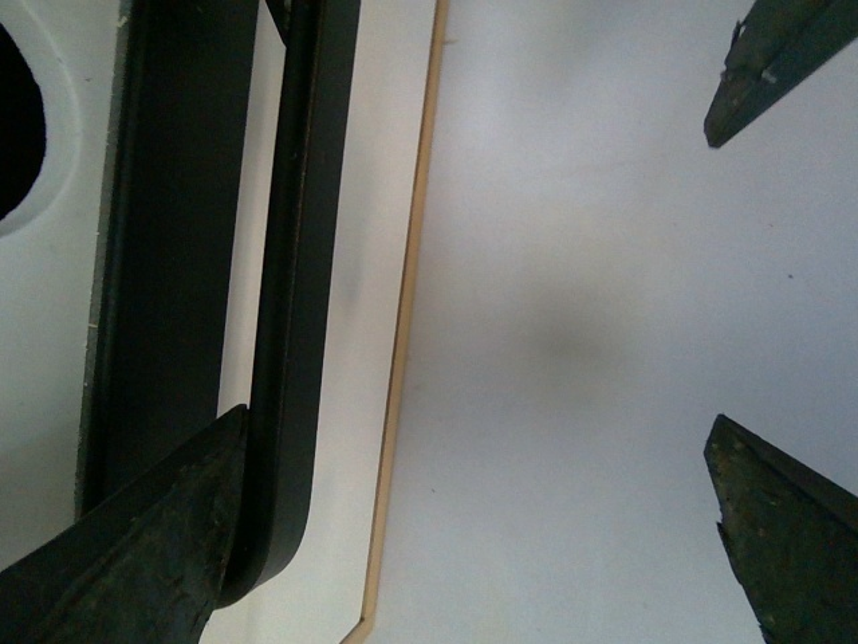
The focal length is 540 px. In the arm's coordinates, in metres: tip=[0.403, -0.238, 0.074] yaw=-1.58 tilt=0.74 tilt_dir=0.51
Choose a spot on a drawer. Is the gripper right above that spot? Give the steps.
Drawer: at (42, 401)
Going straight down, the gripper lands at: (579, 412)
Offset right in the picture ≈ -0.061 m
Offset up in the picture ≈ 0.006 m
Picture right, in the arm's axes = (cos(yaw), sin(yaw)) = (cos(-1.58), sin(-1.58)) = (-0.009, -1.000)
Picture up, in the arm's axes = (-sin(yaw), cos(yaw)) = (1.000, -0.009)
Move = offset right × picture right + offset up × picture up = -0.061 × (-0.009, -1.000) + 0.006 × (1.000, -0.009) = (0.007, 0.061) m
Target = tip + move = (0.403, -0.238) + (0.007, 0.061) = (0.410, -0.177) m
Length of the move = √(0.007² + 0.061²) = 0.061 m
Lined up (within 0.02 m)? 0.061 ≥ 0.02, so no
